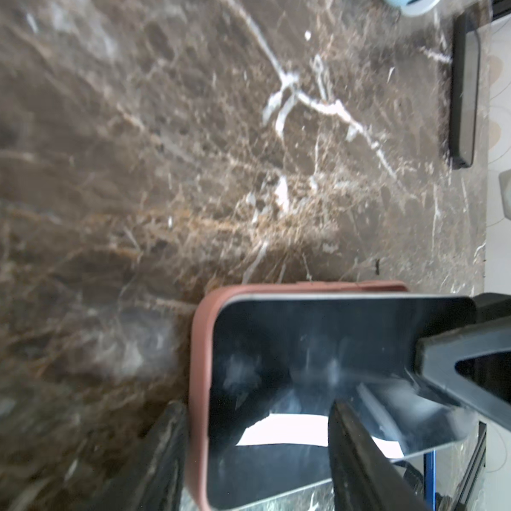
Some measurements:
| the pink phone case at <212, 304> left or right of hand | Left |
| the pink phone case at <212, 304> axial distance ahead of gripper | 0.017 m |
